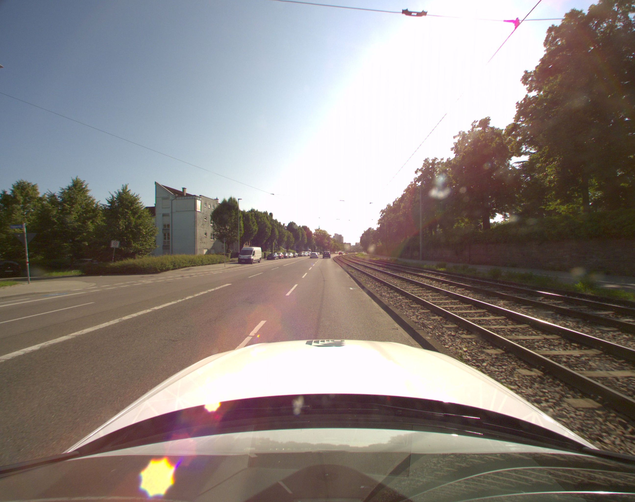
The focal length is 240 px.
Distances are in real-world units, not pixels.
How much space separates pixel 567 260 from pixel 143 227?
3455 centimetres

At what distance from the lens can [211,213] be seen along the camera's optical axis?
43.6m

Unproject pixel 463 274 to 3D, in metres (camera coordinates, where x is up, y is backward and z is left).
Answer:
(-1.45, -14.12, -8.41)

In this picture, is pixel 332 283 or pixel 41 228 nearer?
pixel 332 283

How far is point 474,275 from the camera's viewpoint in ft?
43.5

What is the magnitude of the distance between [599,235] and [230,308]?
17275 mm

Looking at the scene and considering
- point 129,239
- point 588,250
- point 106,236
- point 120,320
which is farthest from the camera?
point 129,239

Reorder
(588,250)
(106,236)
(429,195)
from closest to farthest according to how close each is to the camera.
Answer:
(588,250), (106,236), (429,195)

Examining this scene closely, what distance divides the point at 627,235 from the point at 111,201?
37.5m

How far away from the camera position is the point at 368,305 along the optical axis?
6.90m

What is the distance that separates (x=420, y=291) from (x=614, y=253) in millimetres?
10293

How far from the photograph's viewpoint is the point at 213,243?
4404 centimetres

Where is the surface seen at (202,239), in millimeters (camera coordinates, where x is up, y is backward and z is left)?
(1653, -40935, 20609)

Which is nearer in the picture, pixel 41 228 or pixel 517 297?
pixel 517 297

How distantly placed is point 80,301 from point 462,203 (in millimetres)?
30130

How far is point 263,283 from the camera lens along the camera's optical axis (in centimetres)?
1203

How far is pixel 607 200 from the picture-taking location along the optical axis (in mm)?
14774

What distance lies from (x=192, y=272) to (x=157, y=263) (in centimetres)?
323

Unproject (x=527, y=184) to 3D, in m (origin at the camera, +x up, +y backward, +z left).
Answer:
(6.02, -22.43, -19.36)

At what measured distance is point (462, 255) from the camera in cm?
2359

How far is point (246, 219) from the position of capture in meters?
43.7

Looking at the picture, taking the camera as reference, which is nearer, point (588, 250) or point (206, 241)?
point (588, 250)

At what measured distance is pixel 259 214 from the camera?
175 ft
